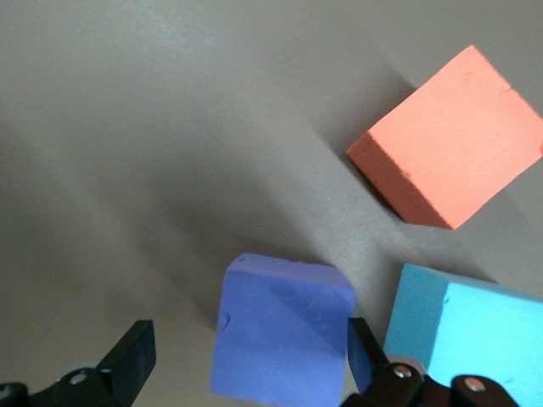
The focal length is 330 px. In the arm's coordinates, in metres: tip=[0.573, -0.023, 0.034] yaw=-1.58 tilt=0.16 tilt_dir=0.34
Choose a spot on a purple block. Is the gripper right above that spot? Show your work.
Purple block: at (284, 326)
Going straight down, the gripper lands at: (251, 324)
Offset right in the picture ≈ 0.017 m
Offset up in the picture ≈ 0.005 m
Picture right, in the arm's axes = (cos(yaw), sin(yaw)) = (cos(-1.58), sin(-1.58)) = (-0.009, -1.000)
Picture up, in the arm's axes = (-sin(yaw), cos(yaw)) = (1.000, -0.009)
Move = offset right × picture right + offset up × picture up = 0.017 × (-0.009, -1.000) + 0.005 × (1.000, -0.009) = (0.005, -0.017) m
Target = tip + move = (0.573, -0.023) + (0.005, -0.017) = (0.578, -0.040) m
Length of the move = √(0.005² + (-0.017)²) = 0.018 m
Lined up (within 0.02 m)? 0.018 < 0.02, so yes
